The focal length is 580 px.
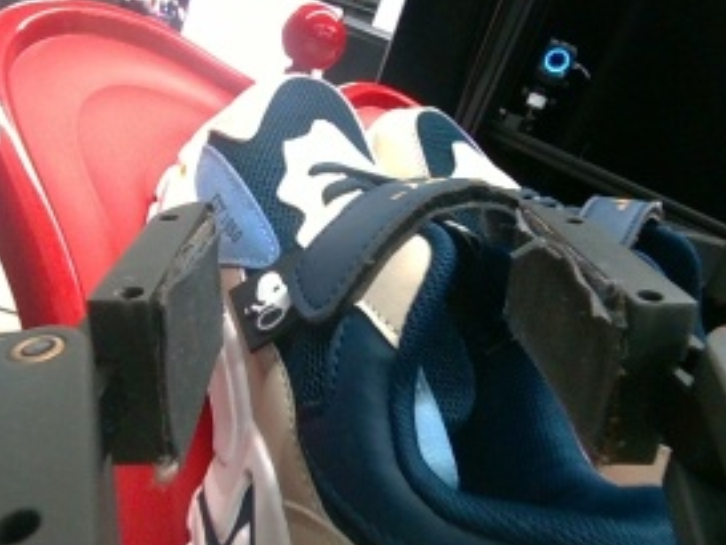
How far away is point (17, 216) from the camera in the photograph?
0.166m

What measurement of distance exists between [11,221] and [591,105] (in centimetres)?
143.4

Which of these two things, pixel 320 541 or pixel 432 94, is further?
pixel 432 94

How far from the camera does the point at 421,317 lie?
12.3cm

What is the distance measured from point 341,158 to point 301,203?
0.109 feet

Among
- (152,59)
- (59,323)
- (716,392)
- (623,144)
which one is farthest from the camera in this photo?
(623,144)

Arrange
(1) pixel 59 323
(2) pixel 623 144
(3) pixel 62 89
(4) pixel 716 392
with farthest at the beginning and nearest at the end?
(2) pixel 623 144, (3) pixel 62 89, (1) pixel 59 323, (4) pixel 716 392

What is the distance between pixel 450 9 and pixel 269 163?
4.376 feet

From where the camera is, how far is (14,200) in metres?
0.167

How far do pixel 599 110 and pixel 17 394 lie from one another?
1491mm

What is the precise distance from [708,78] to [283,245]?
132.3 cm

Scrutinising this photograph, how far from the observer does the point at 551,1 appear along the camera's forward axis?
4.397 feet

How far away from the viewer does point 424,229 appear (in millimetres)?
135

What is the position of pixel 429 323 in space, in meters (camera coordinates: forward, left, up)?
(0.125, -0.014, -0.011)

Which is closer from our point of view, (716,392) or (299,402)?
(716,392)

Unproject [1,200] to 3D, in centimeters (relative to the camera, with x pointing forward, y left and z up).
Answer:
(16.7, 10.9, 2.2)

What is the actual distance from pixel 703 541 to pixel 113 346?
7.5 cm

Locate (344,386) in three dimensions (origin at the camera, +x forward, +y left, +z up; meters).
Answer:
(0.121, 0.004, -0.024)

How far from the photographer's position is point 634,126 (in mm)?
1308

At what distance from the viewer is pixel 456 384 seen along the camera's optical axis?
0.161 m

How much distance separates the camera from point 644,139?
4.229ft

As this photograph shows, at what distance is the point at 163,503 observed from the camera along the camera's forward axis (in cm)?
15.6

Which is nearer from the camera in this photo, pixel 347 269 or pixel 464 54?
pixel 347 269
